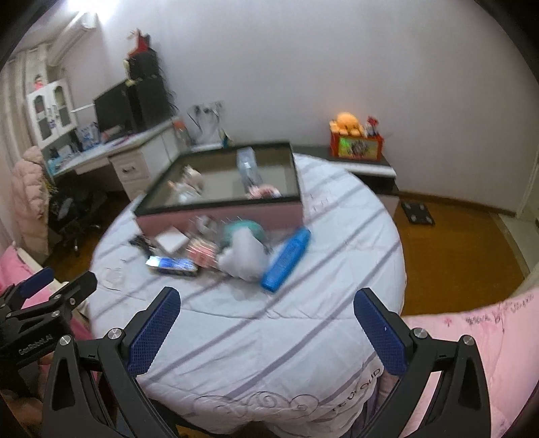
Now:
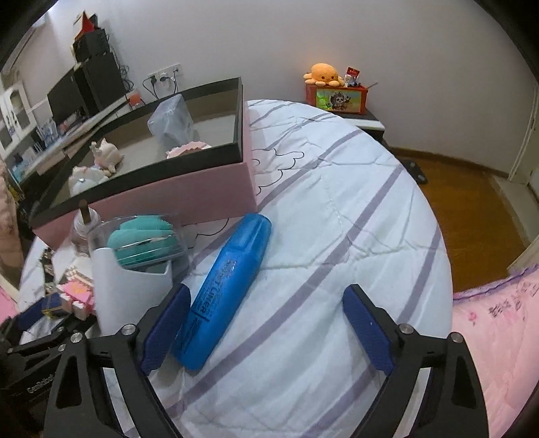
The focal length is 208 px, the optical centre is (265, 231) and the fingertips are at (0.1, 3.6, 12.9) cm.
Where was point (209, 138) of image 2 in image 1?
[268, 179]
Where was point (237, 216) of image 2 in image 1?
[293, 228]
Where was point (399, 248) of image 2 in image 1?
[371, 248]
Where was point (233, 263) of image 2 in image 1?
[296, 247]
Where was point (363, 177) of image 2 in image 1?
[358, 214]
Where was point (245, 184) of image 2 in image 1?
[300, 212]
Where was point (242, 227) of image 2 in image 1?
[300, 233]
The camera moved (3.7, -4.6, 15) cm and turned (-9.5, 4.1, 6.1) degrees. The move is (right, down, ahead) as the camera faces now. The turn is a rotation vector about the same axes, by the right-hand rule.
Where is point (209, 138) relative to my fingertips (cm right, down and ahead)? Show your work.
In image 1: (268, 179)
Lens distortion: too large to triangulate
Depth by eye ≈ 23.6 cm
Right of the camera ≈ -7.1 cm
Down from the camera ≈ -11.6 cm
From the fingertips = (right, down, depth) − fingertips = (-7.1, -11.6, 23.6) − (0.1, 3.6, 12.9) = (-7.2, -15.2, 10.7) cm
Is that point where the fingertips would close? no
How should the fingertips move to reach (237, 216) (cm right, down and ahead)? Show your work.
In image 1: (293, 228)
Lens distortion: small
With the camera's turn undone = (293, 228) rotated by (9.5, -4.1, -6.1) degrees = (276, 191)
Parallax in x = 276 − 237 = 39 px
Pixels from centre = 276 − 265 = 11 px
Depth = (focal length × move right − pixels from centre × move ahead) / parallax = (208 × 3.7 − 11 × 15) / 39 = (769.6 − 165) / 39 = 604.6 / 39 = 15.5 cm
Right of the camera = (x − centre x) × depth / focal length = (237 − 265) × 15.5 / 208 = -2.1 cm
Down from the camera = (y − centre y) × depth / focal length = (216 − 231) × 15.5 / 208 = -1.1 cm
From the fingertips = (right, down, depth) − fingertips = (-2.1, -1.1, 15.5) − (0.1, 3.6, 12.9) = (-2.2, -4.7, 2.6) cm
Is that point where the fingertips would close? no
